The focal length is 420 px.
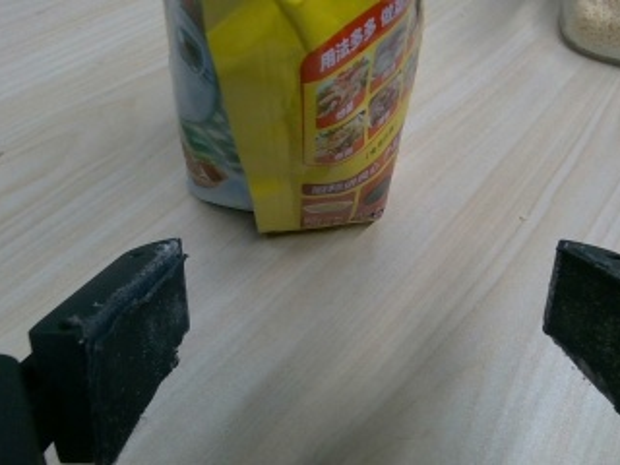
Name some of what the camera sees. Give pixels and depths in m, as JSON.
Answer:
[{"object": "pouch", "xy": [307, 107], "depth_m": 0.091}]

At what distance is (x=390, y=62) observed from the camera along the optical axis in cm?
9.5

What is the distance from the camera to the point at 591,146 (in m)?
0.191

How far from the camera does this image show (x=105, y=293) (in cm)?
7.0

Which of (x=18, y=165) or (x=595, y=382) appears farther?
(x=18, y=165)

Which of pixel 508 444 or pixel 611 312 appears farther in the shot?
pixel 508 444

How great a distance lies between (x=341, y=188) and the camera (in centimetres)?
12.6

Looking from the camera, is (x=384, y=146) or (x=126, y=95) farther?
(x=126, y=95)

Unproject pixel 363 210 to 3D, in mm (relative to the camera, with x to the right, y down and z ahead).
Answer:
(18, -8, 144)

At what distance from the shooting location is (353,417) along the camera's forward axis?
12.6 cm

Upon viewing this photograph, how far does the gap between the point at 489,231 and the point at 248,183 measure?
0.100 metres

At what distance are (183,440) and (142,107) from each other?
5.68 inches

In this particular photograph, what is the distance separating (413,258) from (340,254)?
28 millimetres

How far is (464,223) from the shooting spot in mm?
165

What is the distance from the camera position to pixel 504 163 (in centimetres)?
18.3

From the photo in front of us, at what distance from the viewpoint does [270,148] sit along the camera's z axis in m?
0.104

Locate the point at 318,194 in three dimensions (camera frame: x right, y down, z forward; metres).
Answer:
(0.003, -0.011, 0.126)

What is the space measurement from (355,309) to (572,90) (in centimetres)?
17.1
